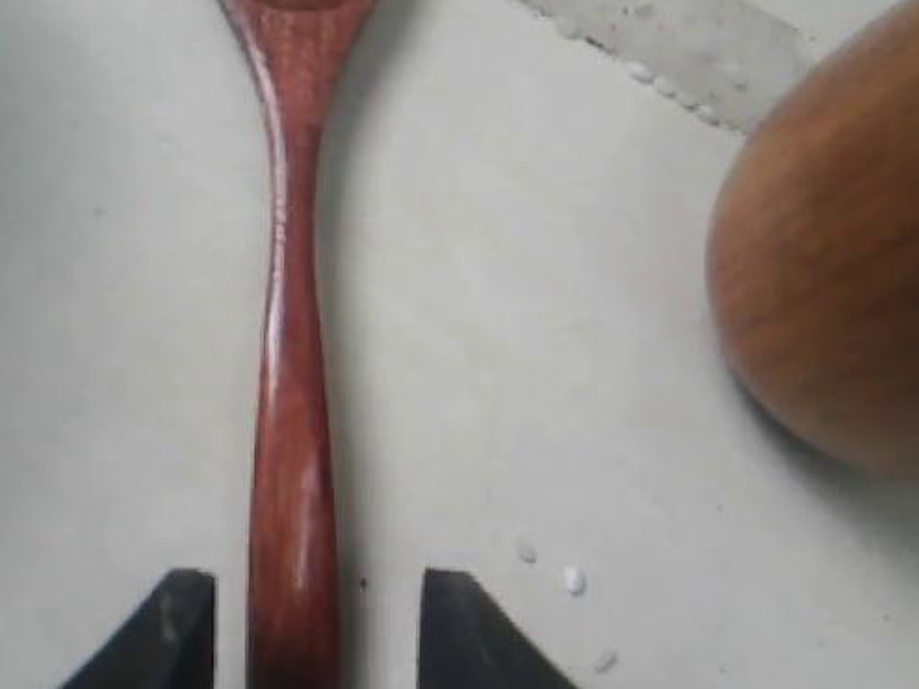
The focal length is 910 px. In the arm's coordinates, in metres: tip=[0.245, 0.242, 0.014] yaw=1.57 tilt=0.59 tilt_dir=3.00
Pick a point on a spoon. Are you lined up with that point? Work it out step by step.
Spoon: pixel (296, 28)
Where the gripper would land: (309, 629)
Gap right in the picture ≈ -0.004 m
Gap up in the picture ≈ 0.106 m
Picture right, in the arm's axes = (cos(yaw), sin(yaw)) = (cos(1.57), sin(1.57)) = (0.001, 1.000)
Picture up, in the arm's axes = (-sin(yaw), cos(yaw)) = (-1.000, 0.001)
Move = gap right × picture right + gap up × picture up = -0.004 × (0.001, 1.000) + 0.106 × (-1.000, 0.001) = (-0.106, -0.004) m
Target = tip + move = (0.245, 0.242) + (-0.106, -0.004) = (0.139, 0.238) m
Length of the move = √((-0.106)² + (-0.004)²) = 0.106 m
Lined up (within 0.02 m)? 0.106 ≥ 0.02, so no
